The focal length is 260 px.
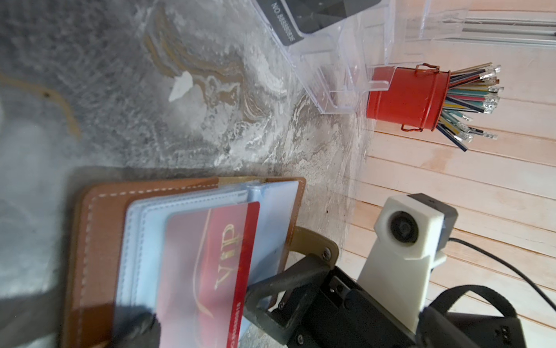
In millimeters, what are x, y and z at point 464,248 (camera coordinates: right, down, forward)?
(463, 174, 638)

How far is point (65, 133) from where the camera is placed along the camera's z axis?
0.07 metres

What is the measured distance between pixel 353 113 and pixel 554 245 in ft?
1.95

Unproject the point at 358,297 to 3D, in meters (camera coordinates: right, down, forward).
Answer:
(0.057, 0.081, 0.184)

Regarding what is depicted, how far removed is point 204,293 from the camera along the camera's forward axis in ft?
0.39

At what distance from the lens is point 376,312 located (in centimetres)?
17.2

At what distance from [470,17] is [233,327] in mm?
803

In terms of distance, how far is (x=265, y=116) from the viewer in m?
0.16

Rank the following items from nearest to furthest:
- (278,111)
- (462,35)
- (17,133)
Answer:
(17,133) → (278,111) → (462,35)

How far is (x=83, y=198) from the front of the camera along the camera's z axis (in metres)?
0.07

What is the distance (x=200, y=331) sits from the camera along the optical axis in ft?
0.40

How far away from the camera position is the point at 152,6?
0.264ft

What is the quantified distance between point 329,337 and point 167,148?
171 mm

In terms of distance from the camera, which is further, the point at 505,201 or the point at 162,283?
the point at 505,201

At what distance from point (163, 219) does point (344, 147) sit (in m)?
0.32

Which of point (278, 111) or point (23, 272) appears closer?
point (23, 272)

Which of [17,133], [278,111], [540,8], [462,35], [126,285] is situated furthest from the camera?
[462,35]

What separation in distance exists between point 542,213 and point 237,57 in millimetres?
785

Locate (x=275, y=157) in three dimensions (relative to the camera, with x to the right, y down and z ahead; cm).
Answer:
(-0.2, -1.0, 18.0)

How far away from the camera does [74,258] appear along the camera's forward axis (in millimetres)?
74

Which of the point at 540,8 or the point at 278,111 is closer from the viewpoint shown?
the point at 278,111

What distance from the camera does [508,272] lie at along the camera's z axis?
0.60m

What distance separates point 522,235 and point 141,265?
802 millimetres
